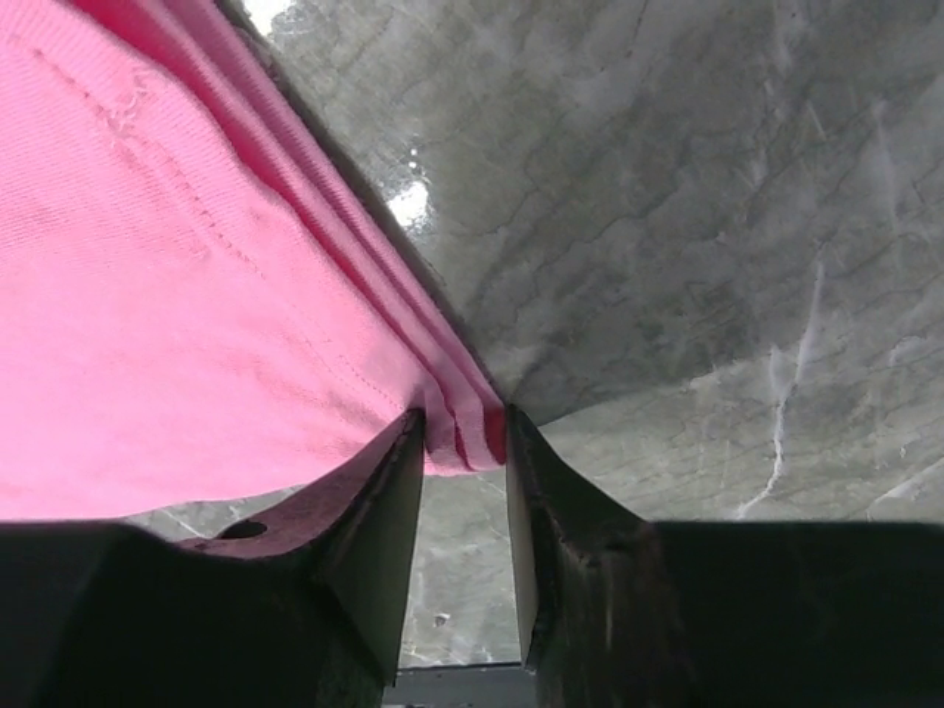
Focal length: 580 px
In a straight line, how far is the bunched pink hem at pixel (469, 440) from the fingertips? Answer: 0.5 cm.
